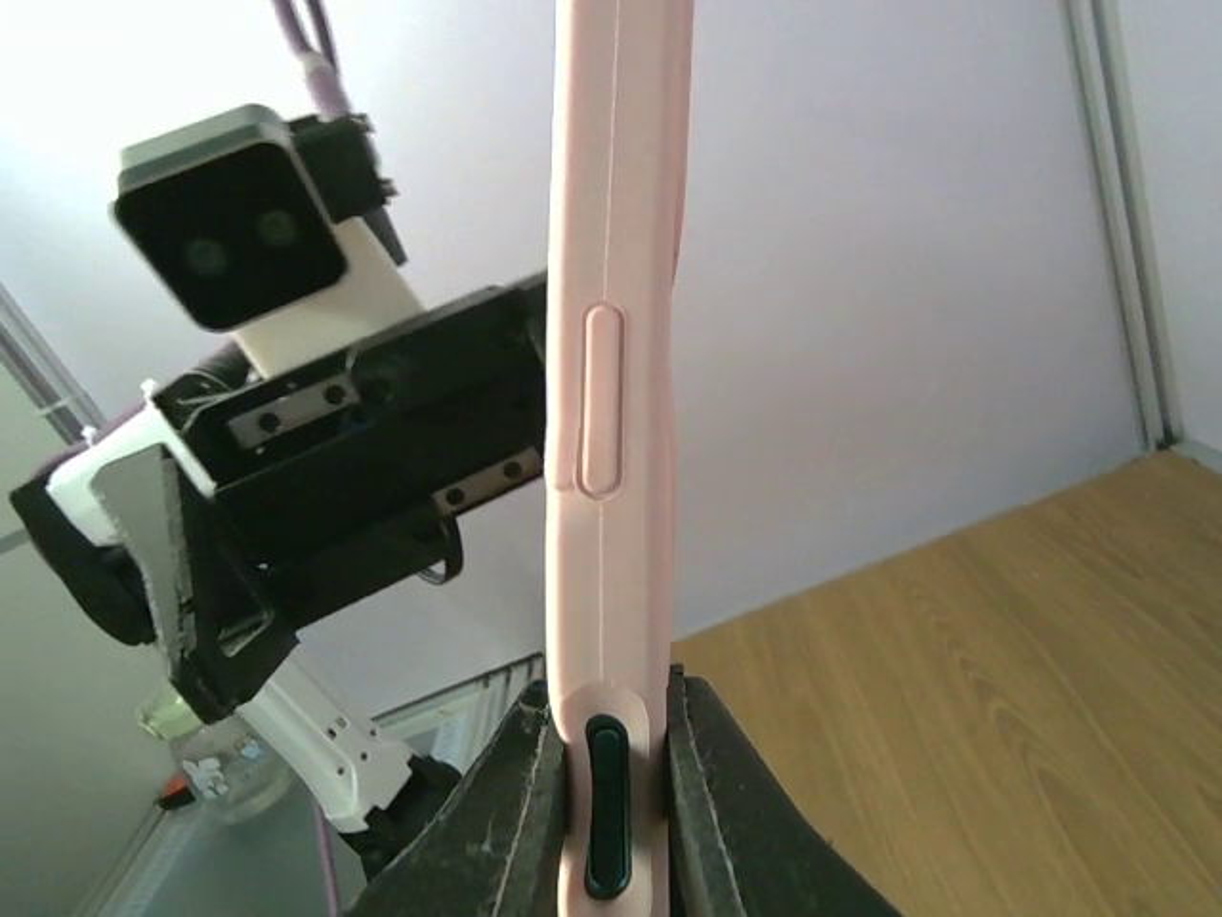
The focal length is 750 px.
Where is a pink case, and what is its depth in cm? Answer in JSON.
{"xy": [621, 48], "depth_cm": 6.8}
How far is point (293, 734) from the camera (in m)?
0.518
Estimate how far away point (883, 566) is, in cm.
77.7
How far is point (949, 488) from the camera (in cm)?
81.9
